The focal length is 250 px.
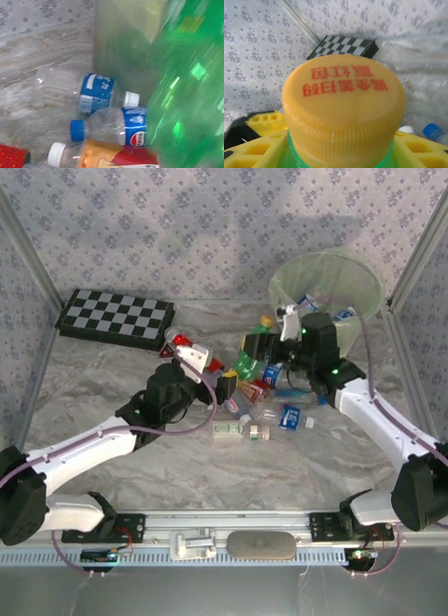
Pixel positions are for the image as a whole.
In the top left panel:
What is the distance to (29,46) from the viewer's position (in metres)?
0.505

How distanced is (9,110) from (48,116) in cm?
6.3

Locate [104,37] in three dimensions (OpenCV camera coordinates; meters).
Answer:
(-0.012, -0.073, 0.387)

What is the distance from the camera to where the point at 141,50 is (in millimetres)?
335

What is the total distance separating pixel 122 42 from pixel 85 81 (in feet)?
0.261

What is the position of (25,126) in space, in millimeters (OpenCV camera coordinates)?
(-130, 63, 365)

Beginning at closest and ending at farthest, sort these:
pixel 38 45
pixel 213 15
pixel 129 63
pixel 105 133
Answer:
pixel 213 15
pixel 105 133
pixel 129 63
pixel 38 45

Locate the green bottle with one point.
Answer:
(206, 82)

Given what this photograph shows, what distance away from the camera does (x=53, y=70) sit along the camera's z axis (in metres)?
0.370

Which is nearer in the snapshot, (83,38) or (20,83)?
(20,83)

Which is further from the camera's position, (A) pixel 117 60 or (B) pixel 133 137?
(A) pixel 117 60

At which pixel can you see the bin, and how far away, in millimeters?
(124, 37), 340 millimeters

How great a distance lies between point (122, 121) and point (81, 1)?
392 millimetres

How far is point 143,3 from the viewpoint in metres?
0.281

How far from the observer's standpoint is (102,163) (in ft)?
0.925

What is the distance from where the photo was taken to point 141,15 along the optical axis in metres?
0.294

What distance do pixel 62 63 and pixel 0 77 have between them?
11.8cm

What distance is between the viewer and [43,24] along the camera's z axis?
58.5cm

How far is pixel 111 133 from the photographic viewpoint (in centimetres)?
33.0
